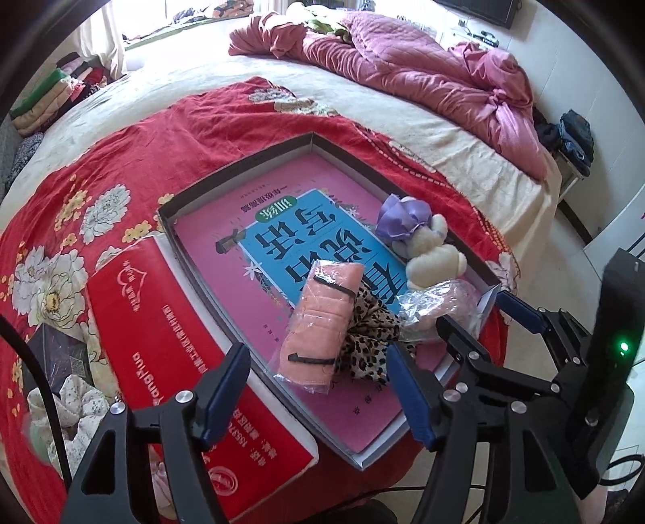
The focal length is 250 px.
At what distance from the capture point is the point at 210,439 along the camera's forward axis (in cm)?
6.1

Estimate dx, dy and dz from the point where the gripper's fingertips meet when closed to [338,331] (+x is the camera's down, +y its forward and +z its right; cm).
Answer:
(-0.2, 3.2, 1.3)

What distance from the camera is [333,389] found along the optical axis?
0.605 feet

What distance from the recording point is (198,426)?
6.2cm

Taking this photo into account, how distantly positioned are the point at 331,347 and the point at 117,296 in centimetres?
14.6

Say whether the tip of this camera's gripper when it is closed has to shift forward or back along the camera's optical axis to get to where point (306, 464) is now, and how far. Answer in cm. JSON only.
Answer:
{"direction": "back", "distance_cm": 3.3}

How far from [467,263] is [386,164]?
0.18m

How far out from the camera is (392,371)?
10.6 centimetres

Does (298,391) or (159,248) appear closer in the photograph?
(159,248)

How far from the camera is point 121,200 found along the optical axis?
0.856 ft

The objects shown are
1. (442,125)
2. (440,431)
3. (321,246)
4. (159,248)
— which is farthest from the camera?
(442,125)

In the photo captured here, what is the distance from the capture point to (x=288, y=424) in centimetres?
11.1

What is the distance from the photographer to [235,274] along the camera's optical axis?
22.1 centimetres

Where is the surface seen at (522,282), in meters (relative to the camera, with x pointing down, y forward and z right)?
(0.000, 0.279, 0.302)

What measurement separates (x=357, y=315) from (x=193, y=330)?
0.392ft

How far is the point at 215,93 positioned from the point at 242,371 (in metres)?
0.61

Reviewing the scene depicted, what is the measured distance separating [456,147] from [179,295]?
52.1 cm

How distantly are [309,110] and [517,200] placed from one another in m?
0.43

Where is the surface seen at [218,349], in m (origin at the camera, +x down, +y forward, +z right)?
(0.036, 0.120, -0.054)

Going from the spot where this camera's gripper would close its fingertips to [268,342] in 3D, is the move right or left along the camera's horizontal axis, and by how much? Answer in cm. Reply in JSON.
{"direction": "left", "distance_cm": 4.2}

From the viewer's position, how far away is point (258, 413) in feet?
0.35

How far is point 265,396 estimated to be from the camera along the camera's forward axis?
4.58 inches

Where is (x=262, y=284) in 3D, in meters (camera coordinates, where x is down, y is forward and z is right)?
(0.002, 0.220, -0.052)

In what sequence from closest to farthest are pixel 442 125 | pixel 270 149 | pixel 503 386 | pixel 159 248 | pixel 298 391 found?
pixel 503 386 < pixel 159 248 < pixel 298 391 < pixel 270 149 < pixel 442 125

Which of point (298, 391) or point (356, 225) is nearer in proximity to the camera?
point (298, 391)

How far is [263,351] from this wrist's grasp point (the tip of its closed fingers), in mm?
82

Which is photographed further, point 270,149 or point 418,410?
point 270,149
